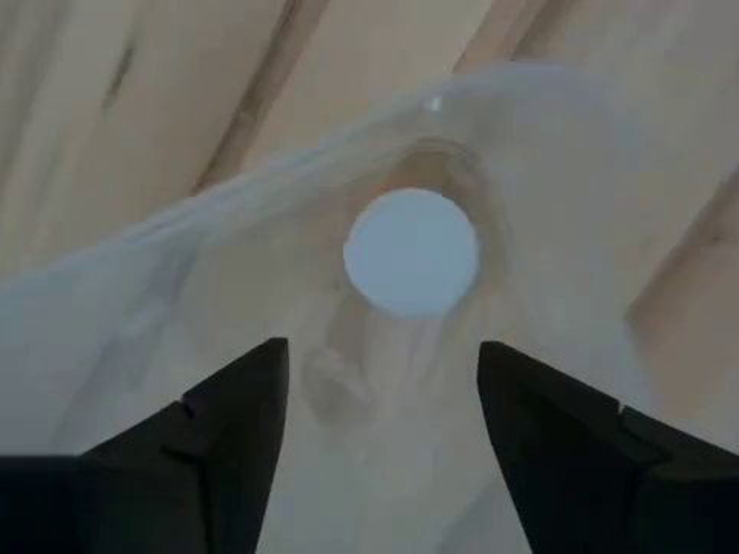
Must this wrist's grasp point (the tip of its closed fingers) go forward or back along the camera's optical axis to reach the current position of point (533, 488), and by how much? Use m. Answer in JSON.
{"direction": "back", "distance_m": 0.026}

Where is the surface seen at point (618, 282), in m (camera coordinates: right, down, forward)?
(0.082, 0.002, 0.169)

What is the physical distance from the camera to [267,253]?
0.164m

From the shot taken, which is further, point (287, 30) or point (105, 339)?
point (105, 339)

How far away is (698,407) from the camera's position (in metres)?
0.181

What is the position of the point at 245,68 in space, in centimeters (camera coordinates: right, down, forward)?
(-3.8, -6.4, 15.0)

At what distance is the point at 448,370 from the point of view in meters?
0.176

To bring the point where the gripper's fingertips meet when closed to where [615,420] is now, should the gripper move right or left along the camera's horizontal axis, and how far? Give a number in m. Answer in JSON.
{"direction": "right", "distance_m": 0.029}

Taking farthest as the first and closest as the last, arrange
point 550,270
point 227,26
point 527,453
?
point 550,270, point 227,26, point 527,453

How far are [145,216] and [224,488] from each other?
12.0 cm

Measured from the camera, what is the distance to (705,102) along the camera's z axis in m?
0.155

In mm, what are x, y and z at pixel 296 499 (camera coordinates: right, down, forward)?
(-28, 85, 188)

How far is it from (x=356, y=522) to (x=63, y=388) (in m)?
0.121

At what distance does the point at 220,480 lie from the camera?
0.064 m

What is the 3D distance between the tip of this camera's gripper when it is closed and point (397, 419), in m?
0.077

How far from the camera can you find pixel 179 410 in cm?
7.1

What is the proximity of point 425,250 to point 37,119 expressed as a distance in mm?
136

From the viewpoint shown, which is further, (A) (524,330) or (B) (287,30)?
(A) (524,330)

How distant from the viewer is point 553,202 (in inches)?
6.37

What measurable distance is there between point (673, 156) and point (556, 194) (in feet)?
0.122

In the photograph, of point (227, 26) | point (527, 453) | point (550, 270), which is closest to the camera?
point (527, 453)

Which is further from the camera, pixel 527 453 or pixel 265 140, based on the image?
pixel 265 140

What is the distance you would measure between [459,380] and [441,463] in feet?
0.112

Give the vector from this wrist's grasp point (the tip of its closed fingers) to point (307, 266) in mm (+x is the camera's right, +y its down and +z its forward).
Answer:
(-26, -23, 56)

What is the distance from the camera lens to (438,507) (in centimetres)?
19.0

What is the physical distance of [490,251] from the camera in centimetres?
16.5

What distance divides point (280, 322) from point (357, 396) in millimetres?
38
